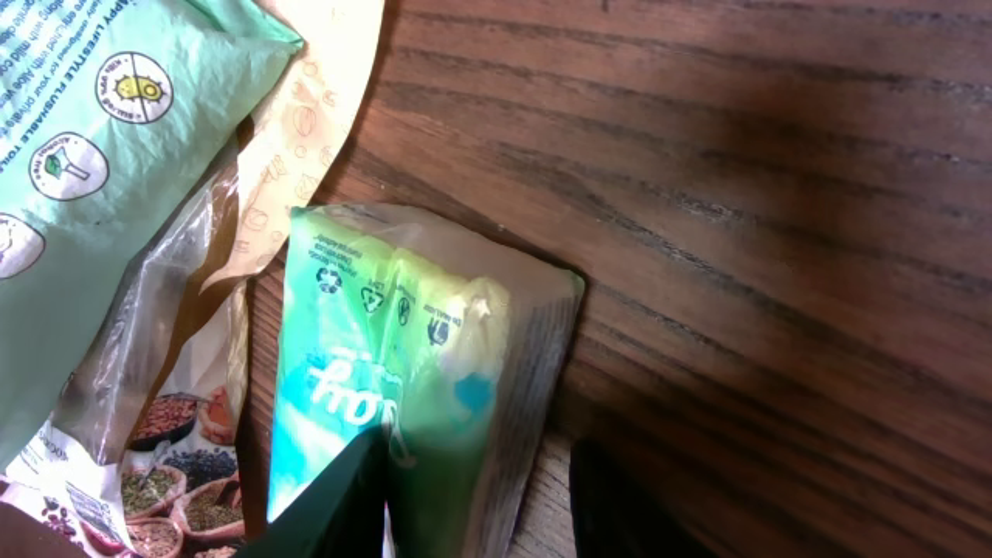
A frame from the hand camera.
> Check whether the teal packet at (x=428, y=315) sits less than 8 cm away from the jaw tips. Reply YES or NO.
YES.
